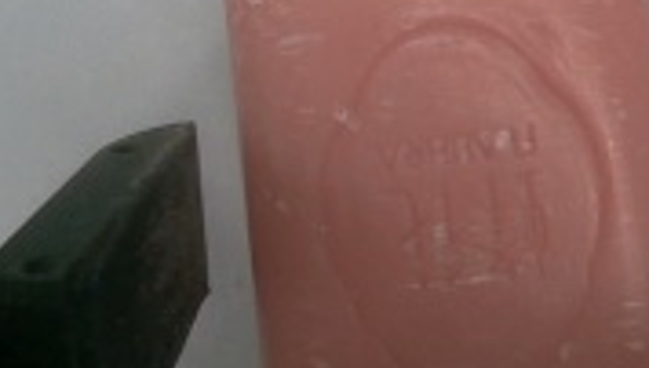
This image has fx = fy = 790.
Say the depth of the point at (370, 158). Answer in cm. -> ~9.0 centimeters.
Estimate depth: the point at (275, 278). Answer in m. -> ~0.094 meters.
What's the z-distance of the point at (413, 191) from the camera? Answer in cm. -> ~8.9 centimeters.
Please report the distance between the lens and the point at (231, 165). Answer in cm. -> ~12.4 centimeters.
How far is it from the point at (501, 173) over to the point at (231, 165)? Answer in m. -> ~0.050 meters.
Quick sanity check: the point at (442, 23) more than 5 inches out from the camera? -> No.
